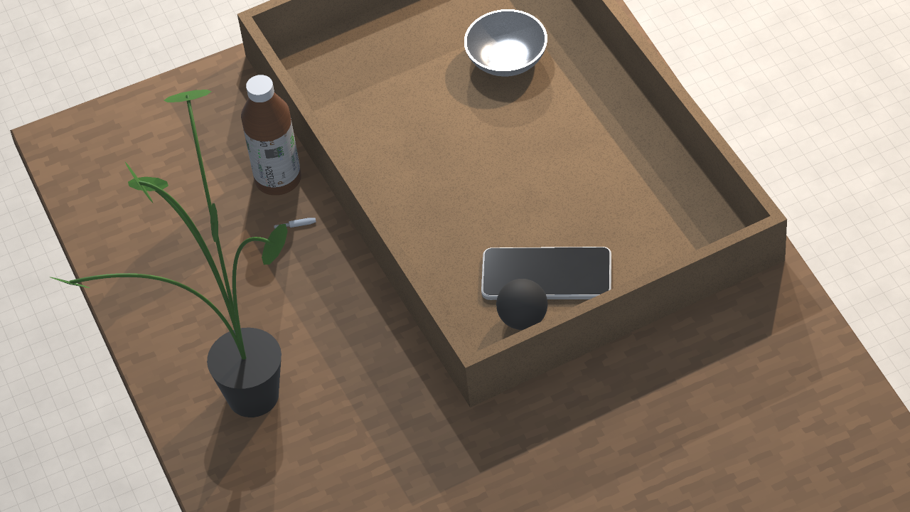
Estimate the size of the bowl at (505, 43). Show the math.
Real span ≈ 9.9 cm
Edge pixels: (464, 43), (546, 43)
Span in the image = 546 - 464 = 82 px
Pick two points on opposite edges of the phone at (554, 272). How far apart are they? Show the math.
Real span ≈ 14.5 cm
Edge pixels: (482, 273), (610, 272)
Span in the image = sqrt((610 - 482)^2 + (273 - 272)^2) = 128 px
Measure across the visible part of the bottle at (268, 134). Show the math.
Real span ≈ 5.6 cm
Edge pixels: (245, 139), (293, 130)
Span in the image = sqrt((293 - 245)^2 + (139 - 130)^2) = 49 px
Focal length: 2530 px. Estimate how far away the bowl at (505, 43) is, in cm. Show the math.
Depth = focal length * real span / span in the image = 2530 * 9.9 / 82 = 305.5 cm
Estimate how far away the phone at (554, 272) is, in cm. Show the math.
Depth = focal length * real span / span in the image = 2530 * 14.5 / 128 = 286.6 cm
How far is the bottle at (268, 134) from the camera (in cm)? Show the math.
Depth = focal length * real span / span in the image = 2530 * 5.6 / 49 = 289.1 cm
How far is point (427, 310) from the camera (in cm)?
275.0
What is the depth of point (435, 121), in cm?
300.7
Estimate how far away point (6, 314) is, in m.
3.776
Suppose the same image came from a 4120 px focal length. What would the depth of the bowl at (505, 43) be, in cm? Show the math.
Depth = focal length * real span / span in the image = 4120 * 9.9 / 82 = 497.4 cm
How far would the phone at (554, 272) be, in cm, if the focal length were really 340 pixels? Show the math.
Depth = focal length * real span / span in the image = 340 * 14.5 / 128 = 38.5 cm
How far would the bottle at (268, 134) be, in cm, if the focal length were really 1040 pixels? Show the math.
Depth = focal length * real span / span in the image = 1040 * 5.6 / 49 = 118.9 cm
